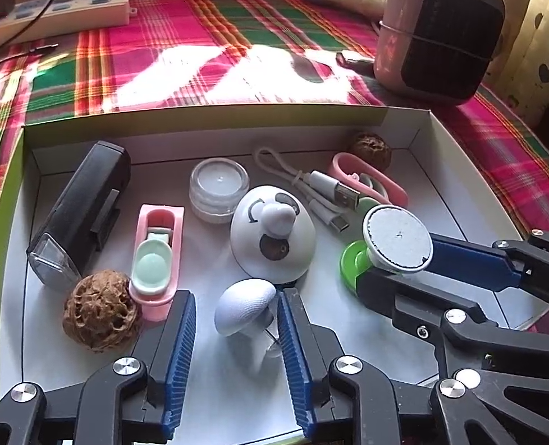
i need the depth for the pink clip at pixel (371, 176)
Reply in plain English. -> Looking through the camera, the pink clip at pixel (371, 176) is about 18.2 cm away.
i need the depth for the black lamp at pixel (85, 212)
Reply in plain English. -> Looking through the camera, the black lamp at pixel (85, 212) is about 11.8 cm away.
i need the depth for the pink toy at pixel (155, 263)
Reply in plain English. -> Looking through the camera, the pink toy at pixel (155, 263) is about 11.8 cm away.
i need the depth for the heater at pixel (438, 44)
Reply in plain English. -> Looking through the camera, the heater at pixel (438, 44) is about 23.5 cm away.
